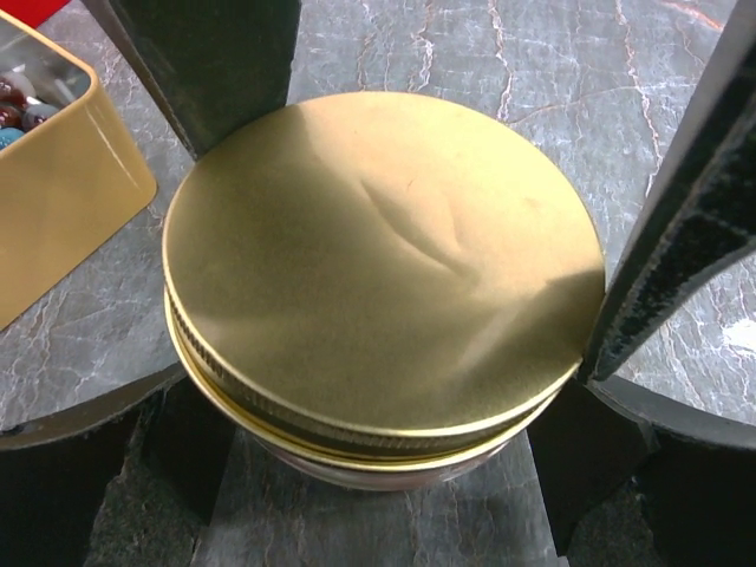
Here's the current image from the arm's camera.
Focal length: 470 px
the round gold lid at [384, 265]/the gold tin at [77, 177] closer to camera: The round gold lid.
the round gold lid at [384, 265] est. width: 3.1 inches.
